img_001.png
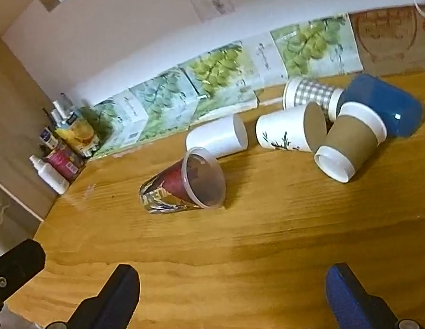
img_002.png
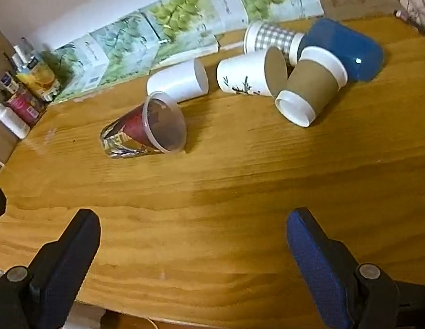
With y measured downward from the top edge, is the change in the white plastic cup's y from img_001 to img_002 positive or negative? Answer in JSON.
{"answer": "negative"}
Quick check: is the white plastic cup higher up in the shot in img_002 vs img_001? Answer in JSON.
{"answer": "yes"}
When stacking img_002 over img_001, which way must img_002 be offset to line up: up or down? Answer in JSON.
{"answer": "down"}
